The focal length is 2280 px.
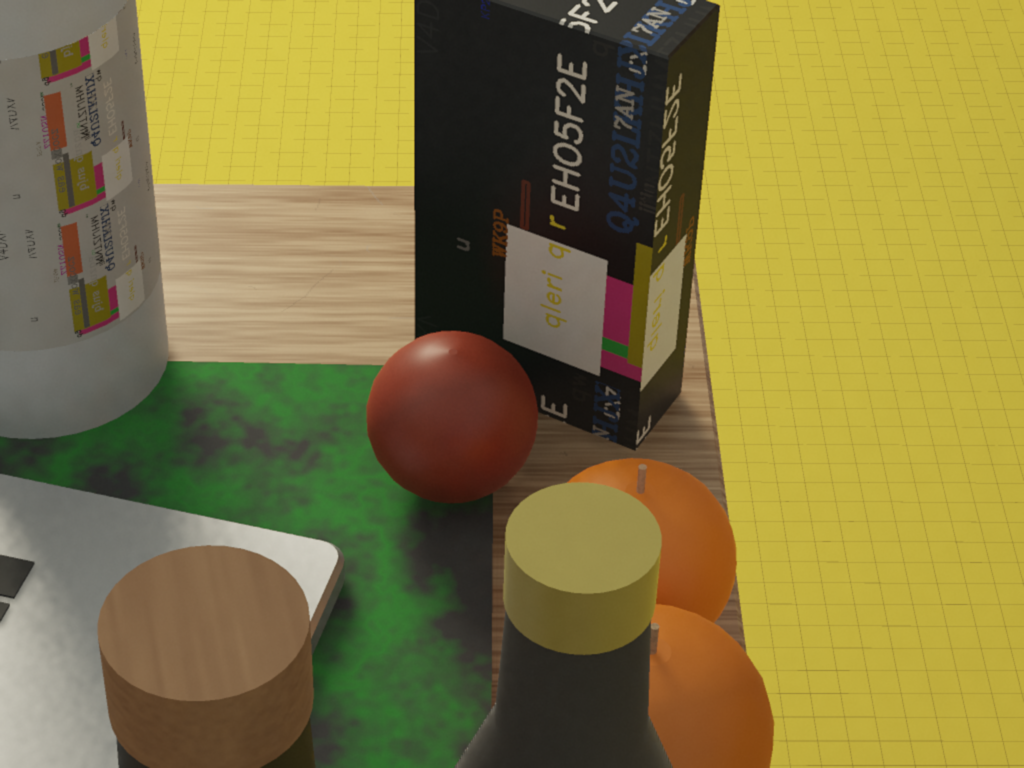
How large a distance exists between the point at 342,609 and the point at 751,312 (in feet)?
4.540

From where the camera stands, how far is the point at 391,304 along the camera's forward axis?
856mm

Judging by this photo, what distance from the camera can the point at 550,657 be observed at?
0.441 metres

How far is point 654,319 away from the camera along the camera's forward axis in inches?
30.15

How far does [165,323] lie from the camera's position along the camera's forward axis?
2.679ft

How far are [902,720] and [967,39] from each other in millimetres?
966

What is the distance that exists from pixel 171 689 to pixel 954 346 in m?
1.799

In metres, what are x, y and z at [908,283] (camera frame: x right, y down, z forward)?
(0.369, -0.093, 2.123)

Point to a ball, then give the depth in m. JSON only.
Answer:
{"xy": [452, 417], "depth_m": 0.734}

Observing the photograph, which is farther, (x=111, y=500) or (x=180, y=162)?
(x=180, y=162)

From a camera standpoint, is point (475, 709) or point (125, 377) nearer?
point (475, 709)

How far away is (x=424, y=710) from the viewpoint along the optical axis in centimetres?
70.5

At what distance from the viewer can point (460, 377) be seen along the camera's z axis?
738 millimetres

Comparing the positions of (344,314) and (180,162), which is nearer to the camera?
(344,314)

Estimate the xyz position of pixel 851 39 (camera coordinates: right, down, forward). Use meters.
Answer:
(0.362, -0.367, 2.433)

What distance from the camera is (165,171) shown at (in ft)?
7.294

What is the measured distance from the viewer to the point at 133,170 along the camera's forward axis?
751 millimetres

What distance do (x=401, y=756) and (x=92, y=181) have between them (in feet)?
0.686
